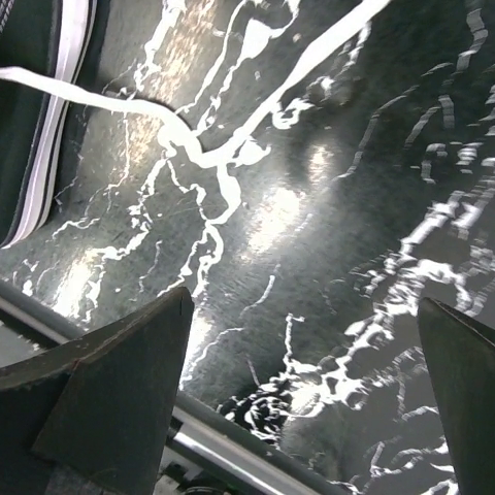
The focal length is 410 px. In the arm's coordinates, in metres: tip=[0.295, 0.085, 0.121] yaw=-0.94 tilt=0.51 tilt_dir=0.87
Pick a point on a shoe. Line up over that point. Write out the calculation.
Shoe: at (40, 36)
Going straight down, the gripper lands at: (326, 216)
Offset right in the image ≈ -0.146 m
Offset up in the image ≈ 0.103 m
Image right, in the arm's axes = (cos(yaw), sin(yaw)) = (cos(-0.94), sin(-0.94)) = (0.590, -0.808)
Image up, in the arm's axes = (-sin(yaw), cos(yaw)) = (0.808, 0.590)
Move = offset right × image right + offset up × image up = -0.146 × (0.590, -0.808) + 0.103 × (0.808, 0.590) = (-0.003, 0.179) m
Target = tip + move = (0.295, 0.085) + (-0.003, 0.179) = (0.292, 0.264) m
Distance to move = √((-0.003)² + 0.179²) = 0.179 m
Lined up before the move (within 0.02 m)? 0.179 ≥ 0.02, so no
